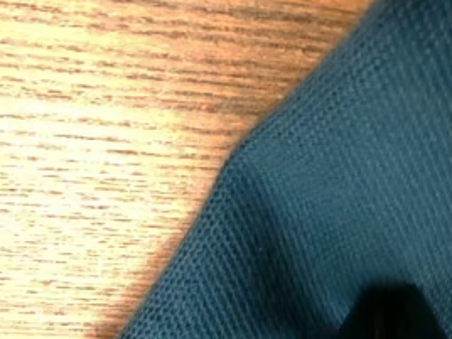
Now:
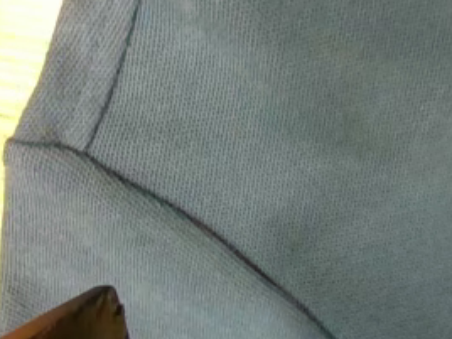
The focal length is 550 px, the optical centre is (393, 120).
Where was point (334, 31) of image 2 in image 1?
out of view
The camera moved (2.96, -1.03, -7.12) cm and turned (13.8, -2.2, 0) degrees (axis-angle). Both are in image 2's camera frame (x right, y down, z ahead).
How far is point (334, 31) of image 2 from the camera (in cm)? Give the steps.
In image 1: out of view, so can't triangulate
Depth by eye ≈ 14.2 cm
